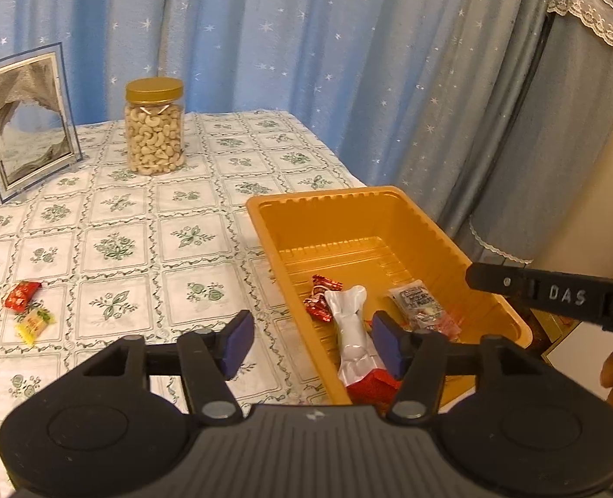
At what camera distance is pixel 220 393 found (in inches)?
2.65

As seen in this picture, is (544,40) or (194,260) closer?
(194,260)

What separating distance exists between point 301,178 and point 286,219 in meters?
0.170

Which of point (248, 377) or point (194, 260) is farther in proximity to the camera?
point (194, 260)

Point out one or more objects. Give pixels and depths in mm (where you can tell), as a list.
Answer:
- counter [158,241]: 363 mm
- cashew jar [154,126]: 422 mm
- yellow candy [34,325]
- red sweet [321,300]: 323 mm
- red candy [22,296]
- silver bone-shaped pack [351,333]: 288 mm

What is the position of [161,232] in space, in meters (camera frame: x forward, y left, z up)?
(0.376, 0.180, 0.019)

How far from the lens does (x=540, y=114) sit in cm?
84.9

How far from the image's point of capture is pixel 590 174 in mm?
984

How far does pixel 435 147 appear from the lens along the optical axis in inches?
46.21

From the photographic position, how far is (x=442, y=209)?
1.320 m

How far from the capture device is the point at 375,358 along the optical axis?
27.1 cm

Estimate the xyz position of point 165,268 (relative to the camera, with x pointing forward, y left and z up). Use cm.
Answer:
(33.7, 15.6, -2.3)

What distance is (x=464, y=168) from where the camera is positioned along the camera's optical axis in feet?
4.054

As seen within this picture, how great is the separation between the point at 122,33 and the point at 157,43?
3.55 inches

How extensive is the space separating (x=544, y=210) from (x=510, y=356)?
1268mm

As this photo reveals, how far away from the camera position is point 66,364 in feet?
0.740

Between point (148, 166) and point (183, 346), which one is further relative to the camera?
point (148, 166)
